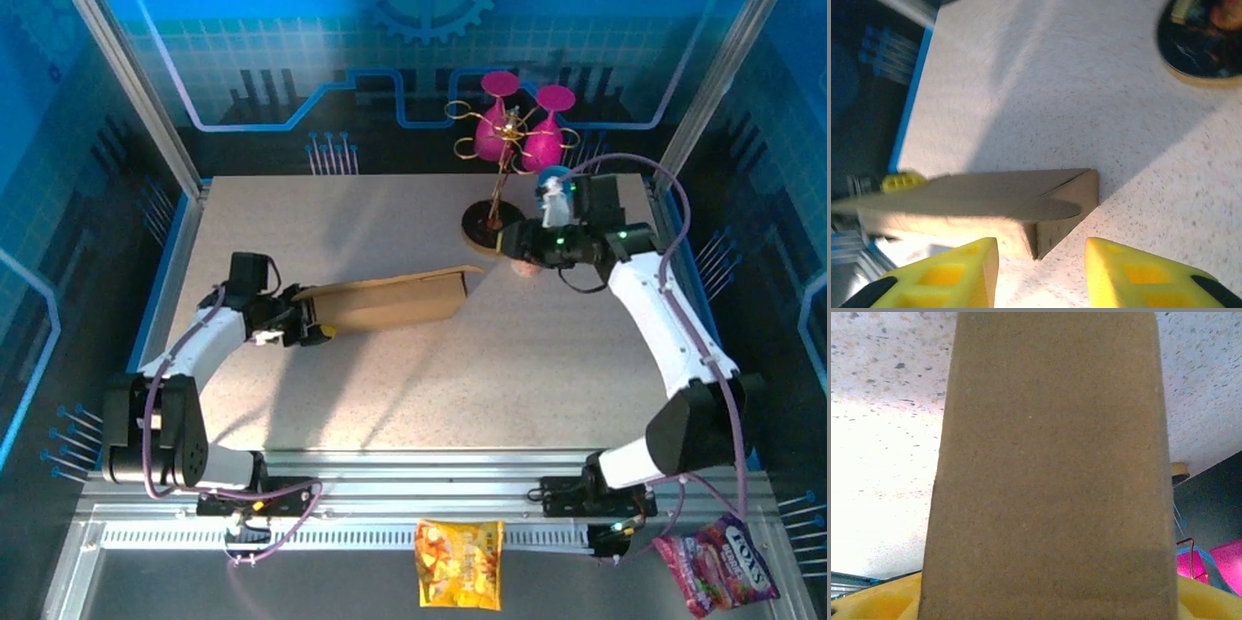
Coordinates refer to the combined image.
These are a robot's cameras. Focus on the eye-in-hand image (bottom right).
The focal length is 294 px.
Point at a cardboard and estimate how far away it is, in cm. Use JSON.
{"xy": [1047, 478], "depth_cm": 6.5}
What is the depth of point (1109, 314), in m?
0.072
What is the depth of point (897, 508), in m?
0.288
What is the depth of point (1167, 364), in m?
0.188
